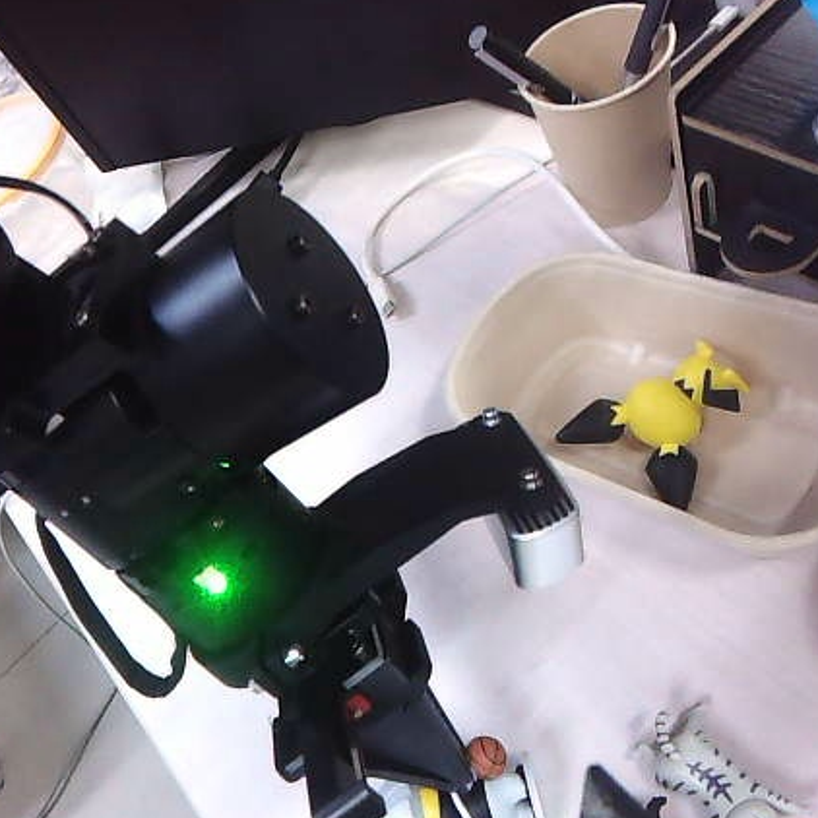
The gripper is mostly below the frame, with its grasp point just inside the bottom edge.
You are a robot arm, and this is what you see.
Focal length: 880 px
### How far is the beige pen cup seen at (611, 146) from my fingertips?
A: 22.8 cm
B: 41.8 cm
B

